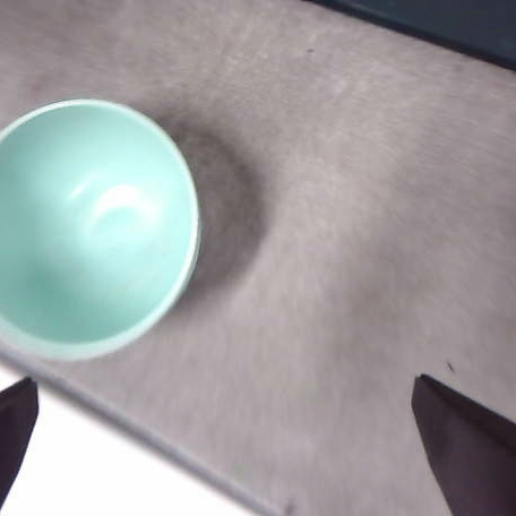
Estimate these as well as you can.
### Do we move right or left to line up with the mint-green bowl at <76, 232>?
Left

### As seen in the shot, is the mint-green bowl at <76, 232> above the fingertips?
Yes

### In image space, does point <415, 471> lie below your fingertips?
Yes

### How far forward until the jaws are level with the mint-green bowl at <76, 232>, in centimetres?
16.8 cm

